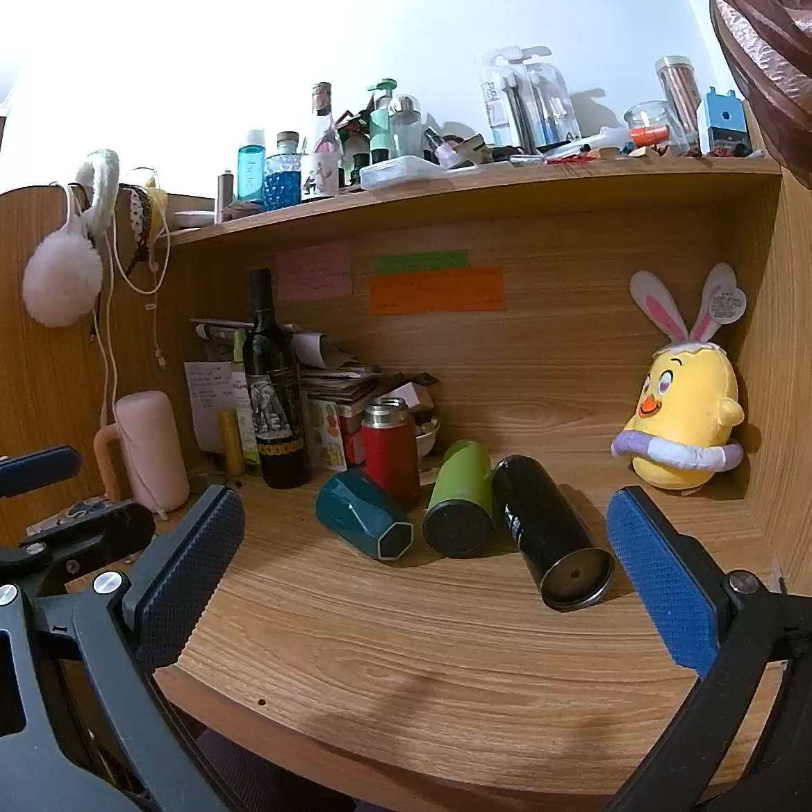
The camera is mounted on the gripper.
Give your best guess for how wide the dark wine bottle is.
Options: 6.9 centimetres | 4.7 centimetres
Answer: 6.9 centimetres
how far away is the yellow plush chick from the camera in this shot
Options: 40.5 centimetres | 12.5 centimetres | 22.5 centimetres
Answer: 40.5 centimetres
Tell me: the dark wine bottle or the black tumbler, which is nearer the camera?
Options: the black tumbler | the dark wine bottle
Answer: the black tumbler
